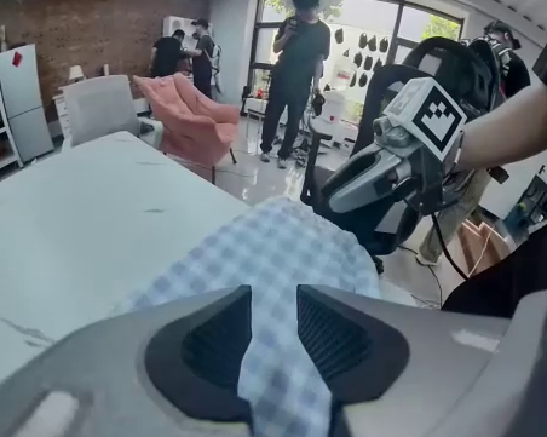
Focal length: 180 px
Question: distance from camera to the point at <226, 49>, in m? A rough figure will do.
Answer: 2.73m from the camera.

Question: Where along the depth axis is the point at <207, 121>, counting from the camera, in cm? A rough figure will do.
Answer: I'd estimate 103cm.

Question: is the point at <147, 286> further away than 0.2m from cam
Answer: nope

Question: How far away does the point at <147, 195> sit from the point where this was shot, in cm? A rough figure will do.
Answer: Its depth is about 23cm.

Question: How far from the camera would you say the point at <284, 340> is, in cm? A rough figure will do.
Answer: Looks like 14cm.

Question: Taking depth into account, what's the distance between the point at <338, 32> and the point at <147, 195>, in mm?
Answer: Around 3580mm, point to point.

